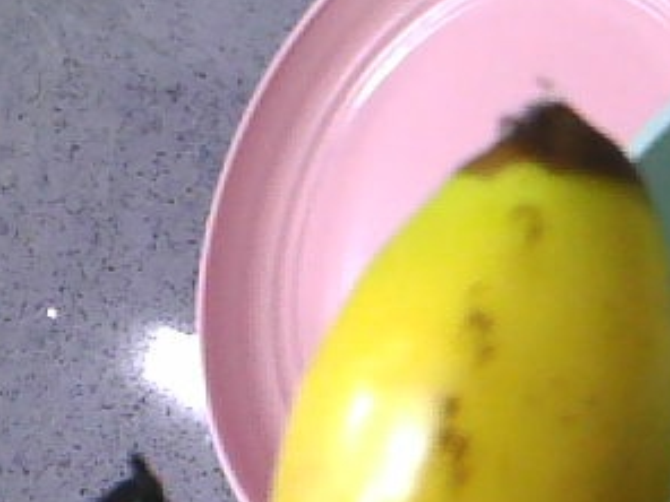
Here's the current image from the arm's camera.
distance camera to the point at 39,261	51 cm.
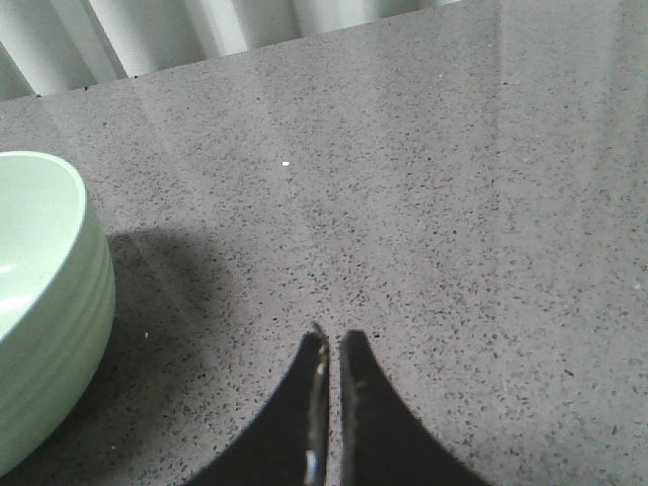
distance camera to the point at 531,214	29 cm.
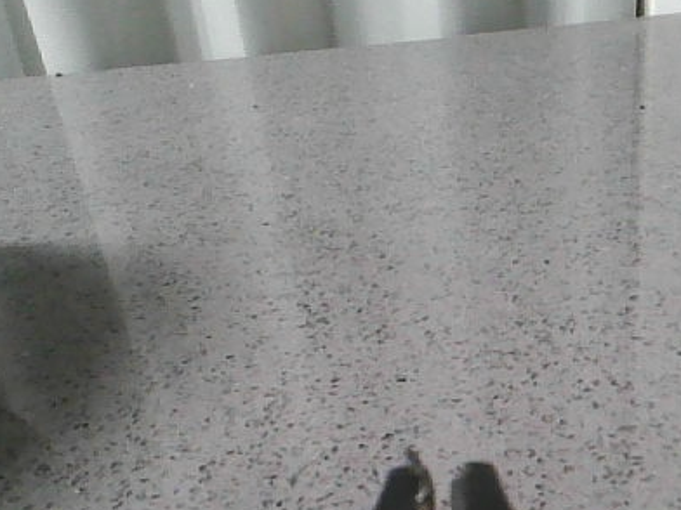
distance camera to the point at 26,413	27 cm.
